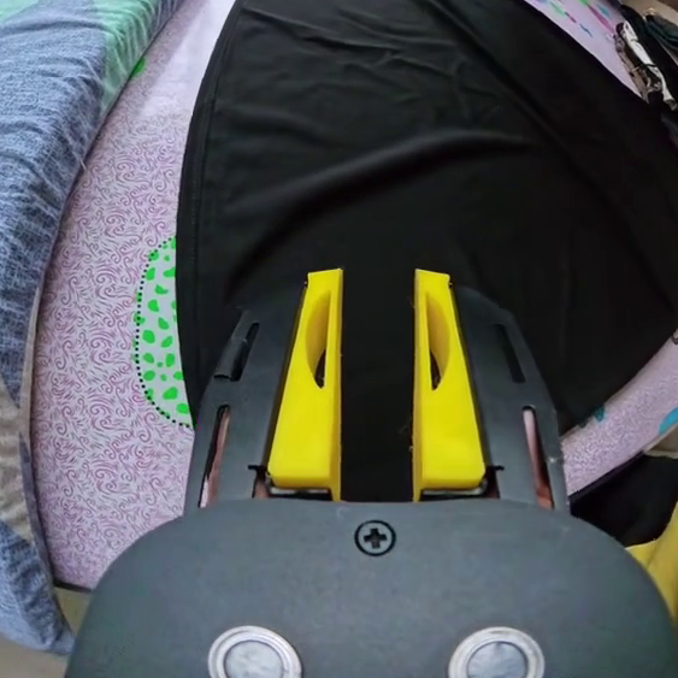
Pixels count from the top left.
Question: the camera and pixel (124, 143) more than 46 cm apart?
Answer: no

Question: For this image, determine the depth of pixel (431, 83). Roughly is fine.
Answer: It's about 31 cm away.

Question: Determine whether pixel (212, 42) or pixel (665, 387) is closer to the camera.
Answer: Pixel (212, 42), it seems.

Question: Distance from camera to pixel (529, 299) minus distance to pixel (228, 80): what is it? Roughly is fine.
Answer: 6 cm more distance.

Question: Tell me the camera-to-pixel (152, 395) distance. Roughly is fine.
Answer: It's roughly 22 cm from the lens.

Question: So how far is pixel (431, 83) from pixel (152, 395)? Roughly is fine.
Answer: ~42 cm

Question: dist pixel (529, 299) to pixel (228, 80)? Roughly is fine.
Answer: approx 37 cm

